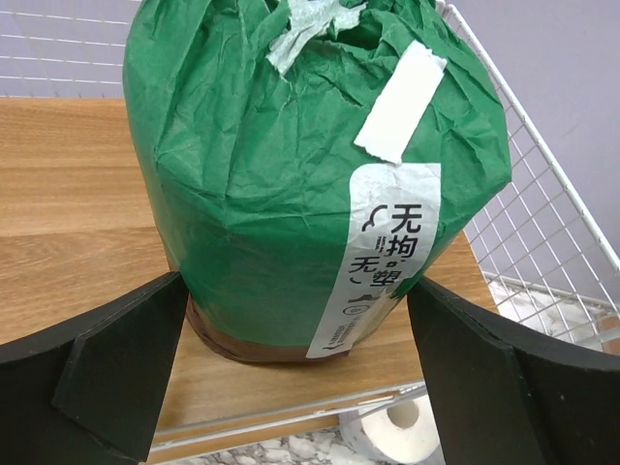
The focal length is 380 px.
Question: To tow the white roll farther from the green wrapping, which way should the robot drag it, right or left?
[A] left
[B] right
Answer: [B]

Question: If the photo were a map with north at the top, would the white roll be south of the green wrapping?
[A] yes
[B] no
Answer: [A]

Question: If the arm adds an item to the left end of the row formed by the green wrapping and the white roll, which one does it go next to, the white roll or the green wrapping?
[A] the white roll
[B] the green wrapping
Answer: [B]

Question: Scrolling through this picture from its upper end, which of the white roll or the green wrapping do you come across first?
[A] the green wrapping
[B] the white roll
Answer: [A]

Question: If a lamp at the camera lit two equally pale objects, which would get less light, the white roll or the green wrapping?
[A] the white roll
[B] the green wrapping
Answer: [A]

Question: Suppose scene points in front of the lens get negative z values. Which object's z is the minimum of the two, the green wrapping or the white roll?
[A] the green wrapping
[B] the white roll
Answer: [B]

